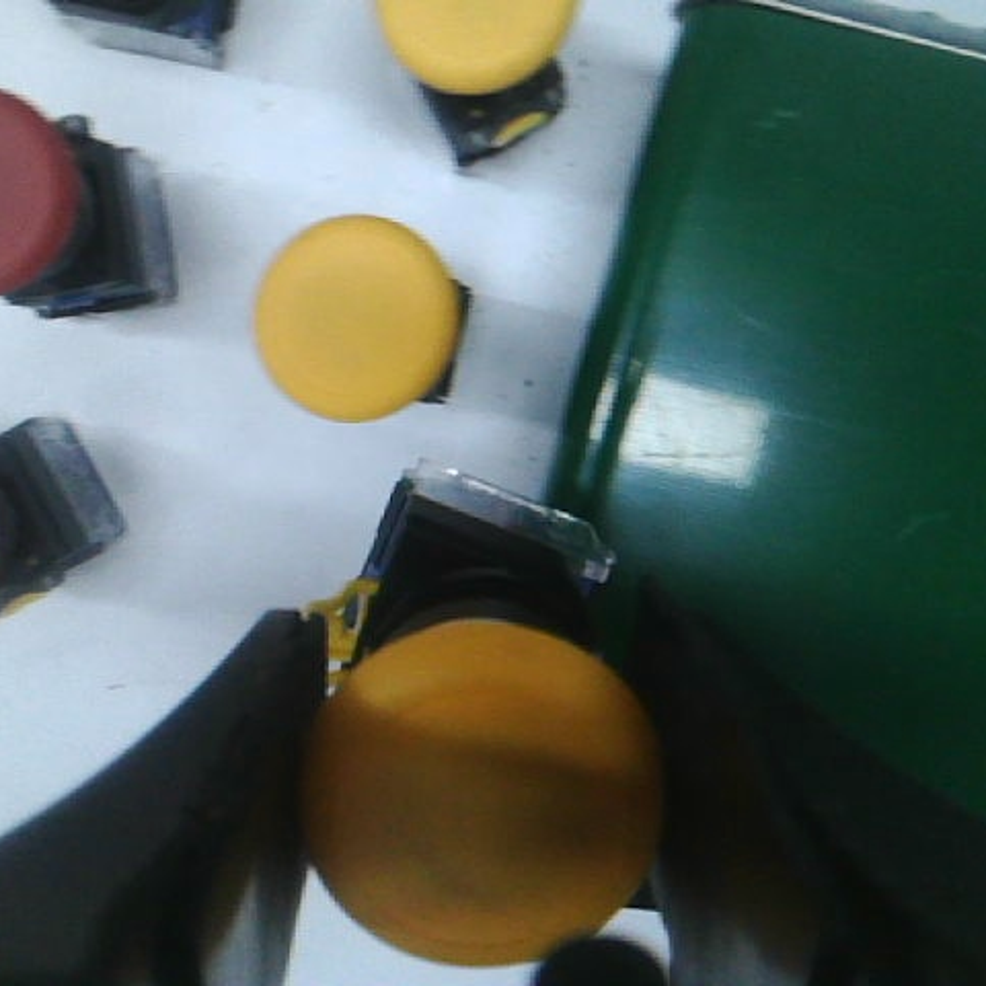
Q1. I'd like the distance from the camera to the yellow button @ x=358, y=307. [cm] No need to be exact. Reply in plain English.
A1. Looks like 19 cm.

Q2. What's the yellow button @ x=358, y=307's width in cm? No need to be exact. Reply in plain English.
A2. I'd say 4 cm.

